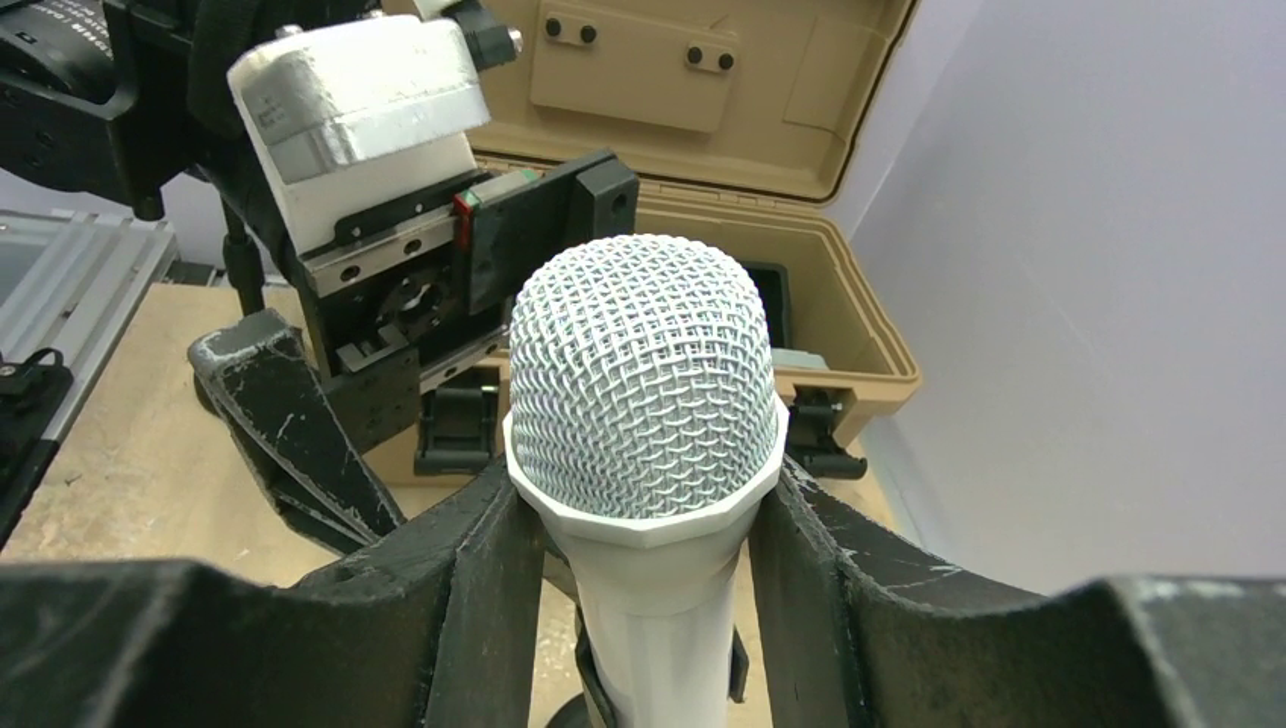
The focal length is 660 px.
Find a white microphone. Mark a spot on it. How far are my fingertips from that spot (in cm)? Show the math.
Where the fingertips would meet: pixel (646, 490), depth ≈ 14.8 cm
White microphone: pixel (645, 420), depth ≈ 9.3 cm
Ahead = object depth − fingertip depth = 9.3 − 14.8 = -5.5 cm
Right of the fingertips ≈ 0.0 cm
Down from the fingertips ≈ -1.9 cm
Total distance = √(ahead² + right² + down²) = √((-5.5)² + 0.0² + (-1.9)²) = 5.8 cm
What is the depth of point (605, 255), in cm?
10.2
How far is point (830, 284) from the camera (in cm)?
62.3
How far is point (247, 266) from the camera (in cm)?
48.8
